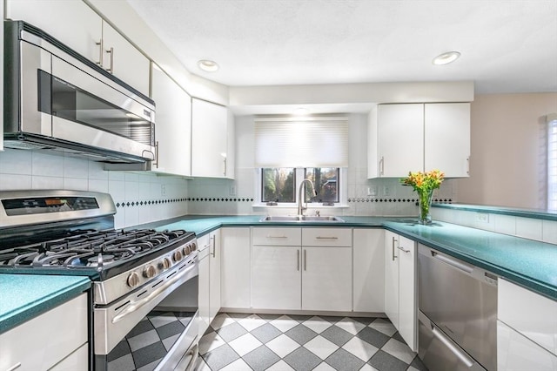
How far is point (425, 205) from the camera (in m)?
2.16
